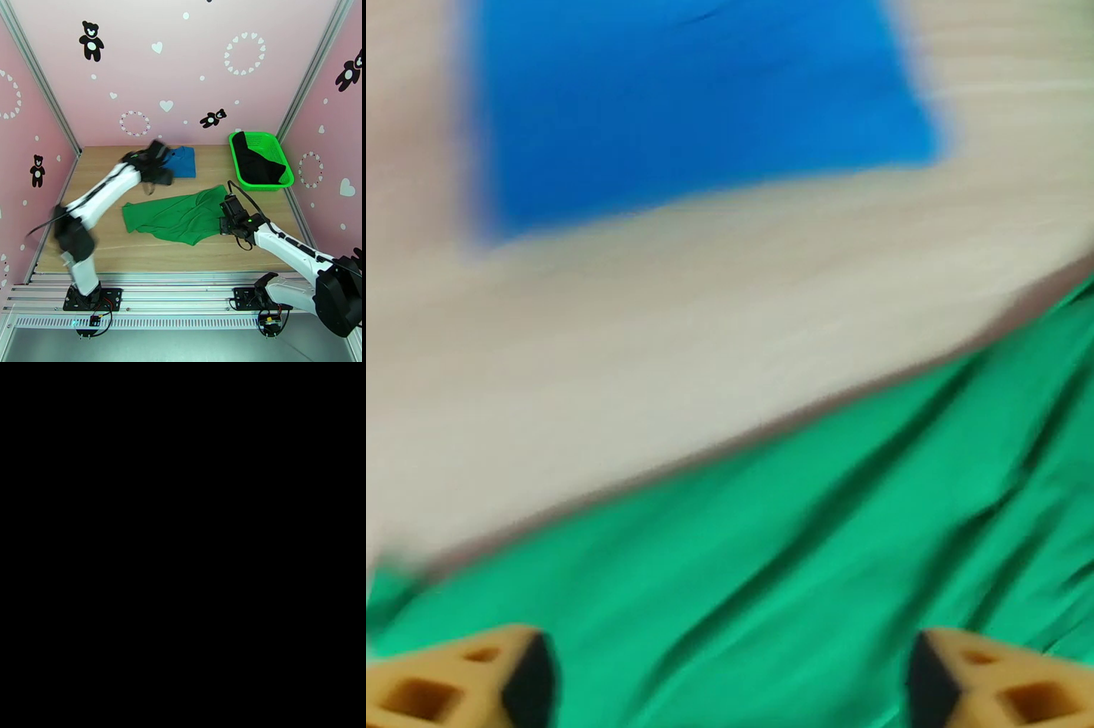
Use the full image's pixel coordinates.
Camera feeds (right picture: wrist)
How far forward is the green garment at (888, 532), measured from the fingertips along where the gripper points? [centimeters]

Roughly 15.4 cm

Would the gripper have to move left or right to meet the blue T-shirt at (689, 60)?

Left

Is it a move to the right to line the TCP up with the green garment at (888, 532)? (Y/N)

Y

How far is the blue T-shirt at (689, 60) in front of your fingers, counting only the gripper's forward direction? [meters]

Roughly 0.255 m

